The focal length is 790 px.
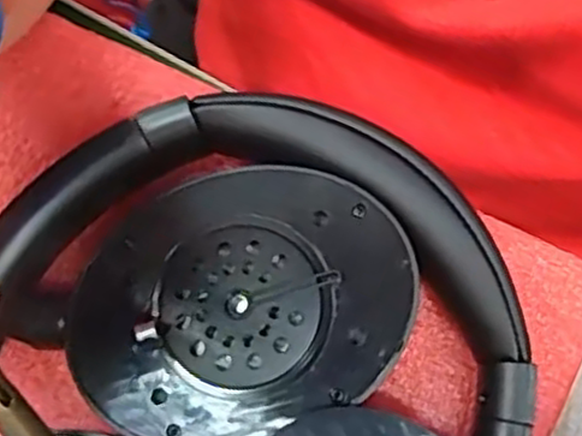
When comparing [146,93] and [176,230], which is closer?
[176,230]

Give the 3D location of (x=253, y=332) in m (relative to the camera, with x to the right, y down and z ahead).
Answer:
(-0.010, 0.029, 0.203)

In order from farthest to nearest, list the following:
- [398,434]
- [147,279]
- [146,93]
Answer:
[146,93] → [147,279] → [398,434]

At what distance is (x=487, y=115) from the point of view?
0.266 metres

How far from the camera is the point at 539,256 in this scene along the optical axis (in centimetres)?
23.1

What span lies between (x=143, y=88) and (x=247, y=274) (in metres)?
0.085

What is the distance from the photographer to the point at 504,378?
20.0 centimetres

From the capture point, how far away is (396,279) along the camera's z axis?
8.03 inches

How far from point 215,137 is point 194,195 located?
0.022 meters

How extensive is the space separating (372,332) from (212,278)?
4.4 cm

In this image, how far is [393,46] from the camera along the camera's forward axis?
28.1 centimetres

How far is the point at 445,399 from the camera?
0.222 meters

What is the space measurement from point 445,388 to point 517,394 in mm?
29

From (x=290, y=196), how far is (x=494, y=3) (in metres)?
0.077

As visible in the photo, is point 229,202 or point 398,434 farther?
point 229,202

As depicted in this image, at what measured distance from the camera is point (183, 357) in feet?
0.668

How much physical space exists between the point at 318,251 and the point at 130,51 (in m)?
0.104

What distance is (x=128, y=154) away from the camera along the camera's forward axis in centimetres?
22.7

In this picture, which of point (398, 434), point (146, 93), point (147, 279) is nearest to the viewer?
point (398, 434)

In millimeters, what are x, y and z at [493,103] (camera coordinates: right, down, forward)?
(67, -38, 261)

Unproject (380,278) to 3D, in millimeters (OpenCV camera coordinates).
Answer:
(23, 16, 205)

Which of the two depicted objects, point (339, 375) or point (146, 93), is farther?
point (146, 93)

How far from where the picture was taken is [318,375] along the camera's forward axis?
20.1cm
